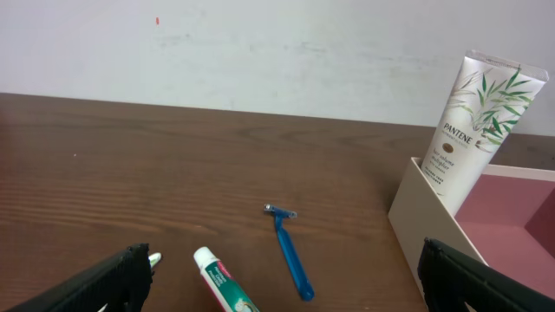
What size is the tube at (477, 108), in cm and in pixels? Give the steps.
Real size ≈ 12.5 cm
Endpoints: (429, 180), (510, 61)
Size in the image = √((510 − 429)² + (180 − 61)²) = 144 px
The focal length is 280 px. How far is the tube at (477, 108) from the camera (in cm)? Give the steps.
Depth = focal length × real size ÷ size in the image = 280 × 12.5 ÷ 144 = 24.3 cm
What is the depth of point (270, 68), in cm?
56.8
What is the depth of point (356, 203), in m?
0.39
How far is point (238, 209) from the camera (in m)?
0.36
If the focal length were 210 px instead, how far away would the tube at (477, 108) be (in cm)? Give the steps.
Depth = focal length × real size ÷ size in the image = 210 × 12.5 ÷ 144 = 18.2 cm
